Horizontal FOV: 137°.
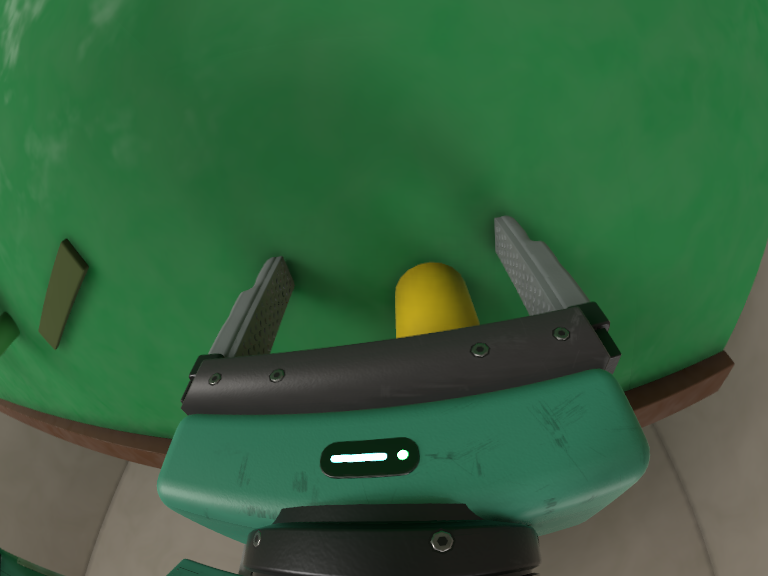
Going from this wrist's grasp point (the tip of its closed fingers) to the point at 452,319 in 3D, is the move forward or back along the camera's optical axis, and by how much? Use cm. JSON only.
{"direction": "back", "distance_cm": 3.6}

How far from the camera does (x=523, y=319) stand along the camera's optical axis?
75mm

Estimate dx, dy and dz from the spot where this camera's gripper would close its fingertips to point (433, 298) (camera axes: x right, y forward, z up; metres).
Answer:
(0.019, -0.024, -0.023)

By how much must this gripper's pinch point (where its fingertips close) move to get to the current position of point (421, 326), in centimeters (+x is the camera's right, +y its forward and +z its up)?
(1.3, -3.6, -3.4)

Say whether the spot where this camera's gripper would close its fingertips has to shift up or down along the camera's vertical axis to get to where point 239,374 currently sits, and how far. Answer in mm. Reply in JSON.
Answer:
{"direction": "down", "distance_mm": 42}

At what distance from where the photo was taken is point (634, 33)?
3.53 inches

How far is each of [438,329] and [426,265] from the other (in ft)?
0.167

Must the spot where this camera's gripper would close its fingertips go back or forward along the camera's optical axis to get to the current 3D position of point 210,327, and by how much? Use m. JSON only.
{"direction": "forward", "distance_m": 0.032}

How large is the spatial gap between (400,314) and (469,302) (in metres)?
0.033

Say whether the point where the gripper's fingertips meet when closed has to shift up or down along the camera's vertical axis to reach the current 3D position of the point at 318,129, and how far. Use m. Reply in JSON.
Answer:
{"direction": "up", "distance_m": 0.053}

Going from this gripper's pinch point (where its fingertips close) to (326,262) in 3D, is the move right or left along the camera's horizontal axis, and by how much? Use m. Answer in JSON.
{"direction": "left", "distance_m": 0.033}

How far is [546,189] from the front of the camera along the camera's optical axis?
0.468 ft

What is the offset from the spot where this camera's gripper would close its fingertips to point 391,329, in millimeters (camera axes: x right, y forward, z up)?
(2, 29, -44)

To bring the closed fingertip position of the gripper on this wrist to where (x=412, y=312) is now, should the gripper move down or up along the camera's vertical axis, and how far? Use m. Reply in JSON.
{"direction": "down", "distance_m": 0.029}

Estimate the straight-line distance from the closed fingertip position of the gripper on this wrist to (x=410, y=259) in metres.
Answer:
0.012

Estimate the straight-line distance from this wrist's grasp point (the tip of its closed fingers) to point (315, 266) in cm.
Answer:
4.0

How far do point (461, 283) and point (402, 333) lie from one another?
0.045m

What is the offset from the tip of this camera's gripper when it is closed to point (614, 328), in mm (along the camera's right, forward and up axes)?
(167, 29, -48)

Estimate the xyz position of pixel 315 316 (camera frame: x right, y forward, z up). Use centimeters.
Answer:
(-4.1, 18.8, -1.7)

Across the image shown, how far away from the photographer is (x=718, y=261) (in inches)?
6.20
